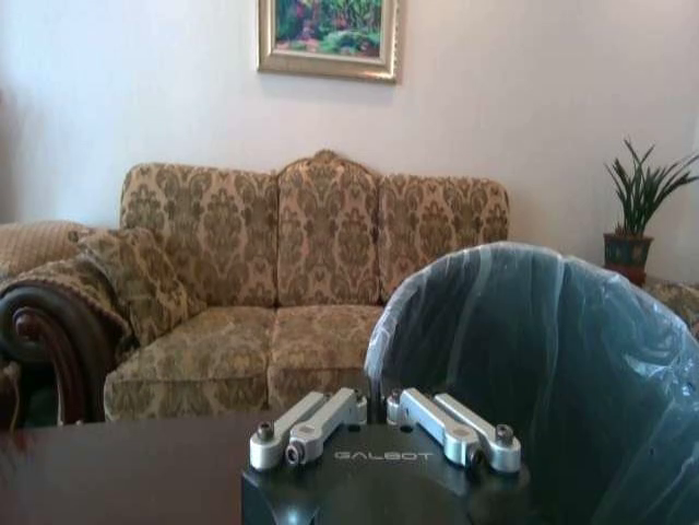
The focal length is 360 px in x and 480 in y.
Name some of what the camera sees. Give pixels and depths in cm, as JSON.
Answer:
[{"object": "bag-lined bin", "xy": [546, 361], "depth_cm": 28.8}]

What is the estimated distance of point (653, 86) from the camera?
2.41m

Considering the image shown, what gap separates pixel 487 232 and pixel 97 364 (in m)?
1.78

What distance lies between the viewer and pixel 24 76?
1.83 meters

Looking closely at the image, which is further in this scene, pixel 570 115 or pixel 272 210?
pixel 570 115

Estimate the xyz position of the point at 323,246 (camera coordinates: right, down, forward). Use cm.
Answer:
(-15.6, -6.8, 184.9)

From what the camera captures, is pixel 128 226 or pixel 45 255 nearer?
pixel 45 255

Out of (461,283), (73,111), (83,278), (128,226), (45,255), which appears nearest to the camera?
(461,283)

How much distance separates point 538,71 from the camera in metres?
2.27

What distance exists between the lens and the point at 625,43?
233.8 cm

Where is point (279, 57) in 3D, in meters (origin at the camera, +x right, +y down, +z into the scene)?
(-0.424, -0.877, 2.011)

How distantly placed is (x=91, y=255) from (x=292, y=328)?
77.1 cm

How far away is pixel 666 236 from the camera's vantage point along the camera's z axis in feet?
8.42

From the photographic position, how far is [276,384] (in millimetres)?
1246

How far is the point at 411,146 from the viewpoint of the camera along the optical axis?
2205 millimetres

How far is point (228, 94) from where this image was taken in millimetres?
2002

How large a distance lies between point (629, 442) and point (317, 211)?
167.5cm

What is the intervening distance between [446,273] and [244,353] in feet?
3.73
